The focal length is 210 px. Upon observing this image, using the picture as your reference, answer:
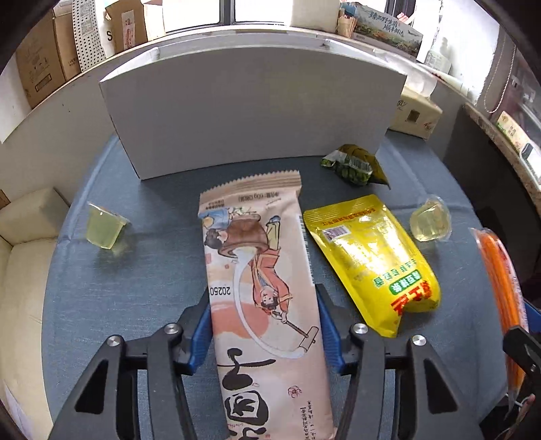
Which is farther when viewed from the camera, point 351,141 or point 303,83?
point 351,141

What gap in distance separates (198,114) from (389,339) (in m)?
0.198

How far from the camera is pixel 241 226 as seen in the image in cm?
11.7

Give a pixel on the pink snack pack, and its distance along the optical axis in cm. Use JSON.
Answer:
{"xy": [260, 288], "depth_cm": 9.9}

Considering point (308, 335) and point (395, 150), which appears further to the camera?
point (395, 150)

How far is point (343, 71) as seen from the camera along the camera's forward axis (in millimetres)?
128

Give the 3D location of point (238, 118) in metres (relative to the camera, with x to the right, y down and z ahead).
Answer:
(-0.025, -0.100, 0.160)

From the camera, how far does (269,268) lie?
0.104m

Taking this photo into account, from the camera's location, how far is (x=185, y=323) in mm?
83

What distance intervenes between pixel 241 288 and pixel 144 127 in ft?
0.518

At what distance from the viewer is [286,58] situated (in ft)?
0.380

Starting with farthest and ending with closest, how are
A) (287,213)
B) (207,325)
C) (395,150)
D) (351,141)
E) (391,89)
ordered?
(395,150)
(351,141)
(391,89)
(287,213)
(207,325)

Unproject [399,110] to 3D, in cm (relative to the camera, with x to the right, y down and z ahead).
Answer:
(21.2, -19.7, 23.7)

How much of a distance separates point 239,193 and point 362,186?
13.6cm

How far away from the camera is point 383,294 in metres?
0.119

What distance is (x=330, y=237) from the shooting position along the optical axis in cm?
15.4

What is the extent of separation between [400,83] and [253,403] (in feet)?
0.909

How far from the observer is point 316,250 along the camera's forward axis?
157 mm
